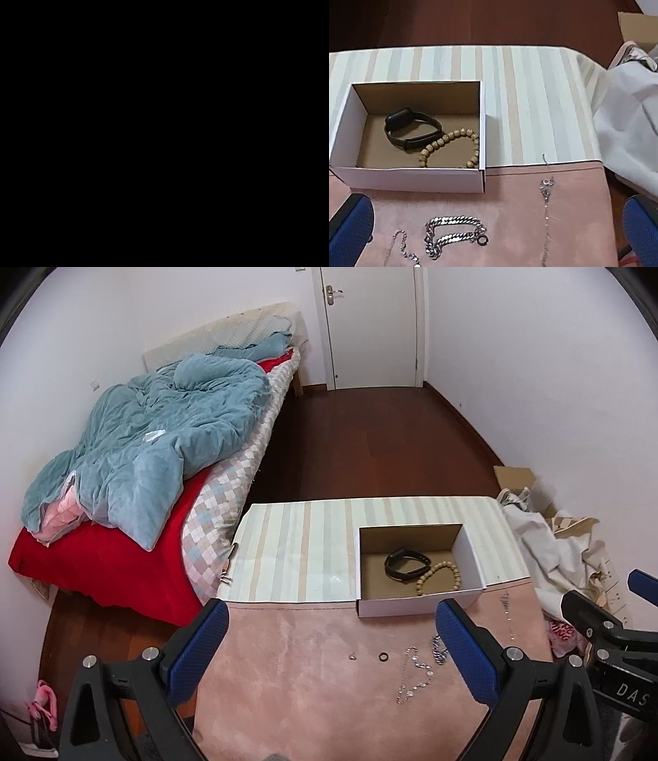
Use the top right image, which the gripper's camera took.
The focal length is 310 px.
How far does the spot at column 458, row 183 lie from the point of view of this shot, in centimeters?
34.5
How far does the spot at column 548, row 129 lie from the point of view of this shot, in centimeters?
42.3
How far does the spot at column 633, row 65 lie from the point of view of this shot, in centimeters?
80.1
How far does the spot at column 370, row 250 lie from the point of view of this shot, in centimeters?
33.3
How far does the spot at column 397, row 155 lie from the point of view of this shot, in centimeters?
39.8
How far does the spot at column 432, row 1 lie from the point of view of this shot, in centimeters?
127.5
